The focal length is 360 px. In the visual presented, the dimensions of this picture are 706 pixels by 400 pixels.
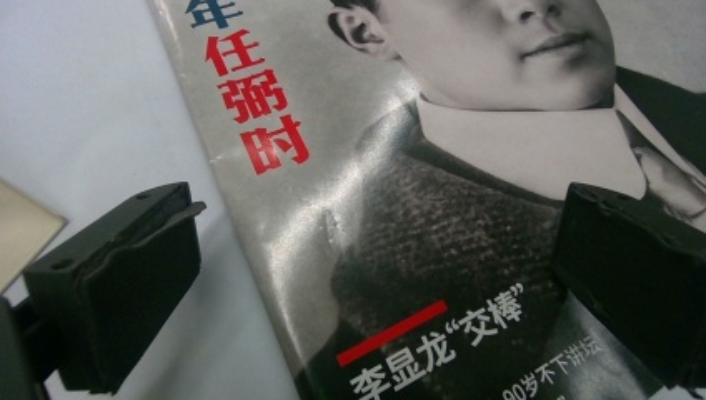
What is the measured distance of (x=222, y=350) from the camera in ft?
0.308

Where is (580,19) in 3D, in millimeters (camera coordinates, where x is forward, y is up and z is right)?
(140, 71, 90)

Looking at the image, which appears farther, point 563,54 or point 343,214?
point 563,54

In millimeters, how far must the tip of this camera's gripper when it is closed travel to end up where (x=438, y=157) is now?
27

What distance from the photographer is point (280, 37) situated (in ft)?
0.445

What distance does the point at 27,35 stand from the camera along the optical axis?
137mm

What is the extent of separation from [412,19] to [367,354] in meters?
0.121

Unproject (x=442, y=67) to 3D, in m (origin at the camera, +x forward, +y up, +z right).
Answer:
(0.131, 0.048, 0.033)

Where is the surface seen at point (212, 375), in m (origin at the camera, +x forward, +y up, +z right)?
(0.092, -0.045, -0.036)

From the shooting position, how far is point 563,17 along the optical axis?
14.0cm

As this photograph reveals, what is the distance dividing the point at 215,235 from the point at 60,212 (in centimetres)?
4.7

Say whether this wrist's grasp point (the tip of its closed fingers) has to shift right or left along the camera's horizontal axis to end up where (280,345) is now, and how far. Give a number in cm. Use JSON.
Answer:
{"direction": "left", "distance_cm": 2.9}

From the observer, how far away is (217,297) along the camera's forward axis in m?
0.099

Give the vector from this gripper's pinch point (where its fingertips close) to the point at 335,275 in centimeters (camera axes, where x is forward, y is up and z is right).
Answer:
(-1.0, -1.5, -1.5)

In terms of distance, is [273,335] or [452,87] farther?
[452,87]

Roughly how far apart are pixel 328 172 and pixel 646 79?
0.398ft

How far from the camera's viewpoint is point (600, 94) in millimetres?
128

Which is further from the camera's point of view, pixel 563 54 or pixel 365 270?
pixel 563 54

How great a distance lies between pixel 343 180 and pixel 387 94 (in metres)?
0.037

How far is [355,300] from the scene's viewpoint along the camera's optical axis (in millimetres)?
100

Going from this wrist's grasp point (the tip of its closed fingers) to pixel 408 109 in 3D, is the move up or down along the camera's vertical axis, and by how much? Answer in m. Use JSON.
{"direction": "up", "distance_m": 0.038}

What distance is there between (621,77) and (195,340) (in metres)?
0.166

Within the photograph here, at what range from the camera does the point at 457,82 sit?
129mm

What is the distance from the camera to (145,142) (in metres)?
0.118

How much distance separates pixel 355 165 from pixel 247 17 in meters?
0.077
